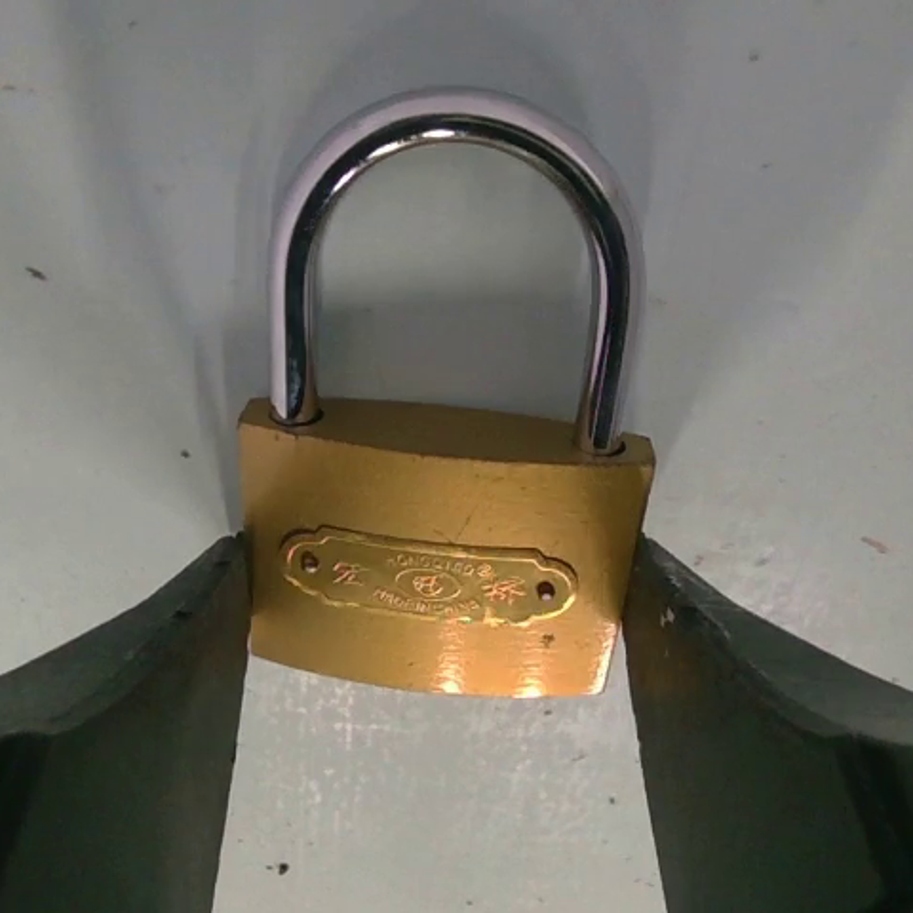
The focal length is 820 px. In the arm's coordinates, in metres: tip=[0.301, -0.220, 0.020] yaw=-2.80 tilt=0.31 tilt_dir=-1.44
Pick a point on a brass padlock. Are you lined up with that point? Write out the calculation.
Brass padlock: pixel (442, 518)
Where the gripper would land: (448, 561)
Error right in the picture ≈ -0.001 m
Error up in the picture ≈ 0.021 m
Picture right, in the arm's axes = (cos(yaw), sin(yaw)) = (cos(-2.80), sin(-2.80)) = (-0.942, -0.335)
Picture up, in the arm's axes = (-sin(yaw), cos(yaw)) = (0.335, -0.942)
Move = error right × picture right + error up × picture up = -0.001 × (-0.942, -0.335) + 0.021 × (0.335, -0.942) = (0.008, -0.019) m
Target = tip + move = (0.301, -0.220) + (0.008, -0.019) = (0.309, -0.239) m
Distance to move = √(0.008² + (-0.019)²) = 0.021 m
Lined up (within 0.02 m)? 0.021 ≥ 0.02, so no
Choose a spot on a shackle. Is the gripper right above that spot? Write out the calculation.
Shackle: pixel (442, 115)
Where the gripper would land: (448, 561)
Error right in the picture ≈ 0.001 m
Error up in the picture ≈ 0.077 m
Picture right, in the arm's axes = (cos(yaw), sin(yaw)) = (cos(-2.80), sin(-2.80)) = (-0.942, -0.335)
Picture up, in the arm's axes = (-sin(yaw), cos(yaw)) = (0.335, -0.942)
Move = error right × picture right + error up × picture up = 0.001 × (-0.942, -0.335) + 0.077 × (0.335, -0.942) = (0.025, -0.073) m
Target = tip + move = (0.301, -0.220) + (0.025, -0.073) = (0.326, -0.293) m
Distance to move = √(0.025² + (-0.073)²) = 0.077 m
Lined up (within 0.02 m)? 0.077 ≥ 0.02, so no
